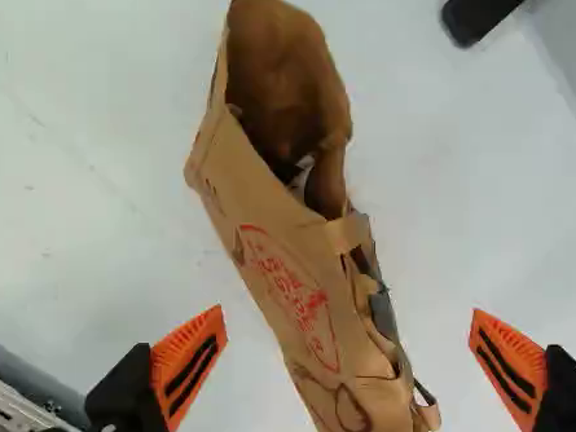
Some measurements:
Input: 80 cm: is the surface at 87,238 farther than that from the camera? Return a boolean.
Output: False
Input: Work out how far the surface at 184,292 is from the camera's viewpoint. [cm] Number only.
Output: 49.6
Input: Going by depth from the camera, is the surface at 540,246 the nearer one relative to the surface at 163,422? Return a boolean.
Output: False
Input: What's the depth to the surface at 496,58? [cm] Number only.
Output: 41.1
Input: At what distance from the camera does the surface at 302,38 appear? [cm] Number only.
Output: 17.9
